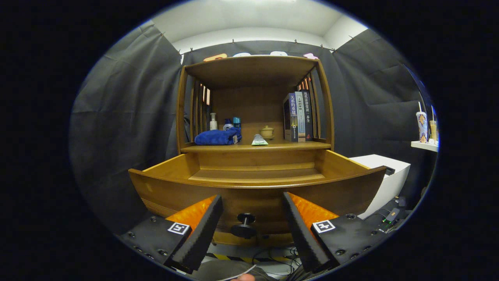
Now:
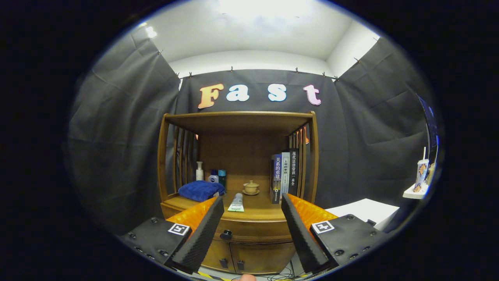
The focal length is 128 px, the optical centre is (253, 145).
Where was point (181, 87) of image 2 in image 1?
[183, 61]
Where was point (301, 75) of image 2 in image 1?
[300, 45]
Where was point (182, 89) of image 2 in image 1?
[184, 62]
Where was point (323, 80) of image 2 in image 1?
[322, 50]
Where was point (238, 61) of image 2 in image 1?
[238, 35]
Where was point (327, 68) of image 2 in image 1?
[324, 42]
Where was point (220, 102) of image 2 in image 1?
hidden
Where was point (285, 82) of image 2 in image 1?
[286, 50]
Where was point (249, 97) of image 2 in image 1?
hidden
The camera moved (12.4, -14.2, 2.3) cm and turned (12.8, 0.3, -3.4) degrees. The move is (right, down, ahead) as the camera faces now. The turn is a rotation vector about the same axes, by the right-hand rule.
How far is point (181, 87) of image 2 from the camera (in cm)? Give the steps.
In image 1: (183, 61)
Lens distortion: too large to triangulate
Depth ≈ 139.8 cm
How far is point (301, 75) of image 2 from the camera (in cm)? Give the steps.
In image 1: (300, 45)
Lens distortion: too large to triangulate
Depth ≈ 146.9 cm
